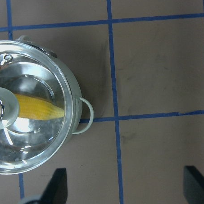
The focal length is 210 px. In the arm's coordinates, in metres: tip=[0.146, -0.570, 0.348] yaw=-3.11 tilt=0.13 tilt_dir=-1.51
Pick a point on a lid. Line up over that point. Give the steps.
Lid: at (30, 73)
Spot straight below the gripper: (114, 124)
Error right in the image ≈ -0.160 m
Error up in the image ≈ 0.113 m
Image right, in the arm's axes = (cos(yaw), sin(yaw)) = (cos(-3.11), sin(-3.11)) = (-1.000, -0.032)
Image up, in the arm's axes = (-sin(yaw), cos(yaw)) = (0.032, -1.000)
Move = error right * image right + error up * image up = -0.160 * (-1.000, -0.032) + 0.113 * (0.032, -1.000) = (0.164, -0.108) m
Goal = tip + move = (0.146, -0.570) + (0.164, -0.108) = (0.310, -0.678) m
Distance to move = sqrt(0.164^2 + (-0.108)^2) = 0.196 m
Lined up to begin with (within 0.02 m)? 0.196 >= 0.02, so no
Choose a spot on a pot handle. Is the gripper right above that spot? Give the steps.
Pot handle: at (84, 116)
Spot straight below the gripper: (114, 124)
Error right in the image ≈ -0.071 m
Error up in the image ≈ 0.021 m
Image right, in the arm's axes = (cos(yaw), sin(yaw)) = (cos(-3.11), sin(-3.11)) = (-1.000, -0.032)
Image up, in the arm's axes = (-sin(yaw), cos(yaw)) = (0.032, -1.000)
Move = error right * image right + error up * image up = -0.071 * (-1.000, -0.032) + 0.021 * (0.032, -1.000) = (0.072, -0.019) m
Goal = tip + move = (0.146, -0.570) + (0.072, -0.019) = (0.218, -0.589) m
Distance to move = sqrt(0.072^2 + (-0.019)^2) = 0.074 m
Lined up (within 0.02 m)? 0.074 >= 0.02, so no
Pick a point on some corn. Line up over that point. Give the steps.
Corn: at (37, 106)
Spot straight below the gripper: (114, 124)
Error right in the image ≈ -0.145 m
Error up in the image ≈ 0.049 m
Image right, in the arm's axes = (cos(yaw), sin(yaw)) = (cos(-3.11), sin(-3.11)) = (-1.000, -0.032)
Image up, in the arm's axes = (-sin(yaw), cos(yaw)) = (0.032, -1.000)
Move = error right * image right + error up * image up = -0.145 * (-1.000, -0.032) + 0.049 * (0.032, -1.000) = (0.147, -0.044) m
Goal = tip + move = (0.146, -0.570) + (0.147, -0.044) = (0.293, -0.614) m
Distance to move = sqrt(0.147^2 + (-0.044)^2) = 0.153 m
Lined up to begin with (within 0.02 m)? 0.153 >= 0.02, so no
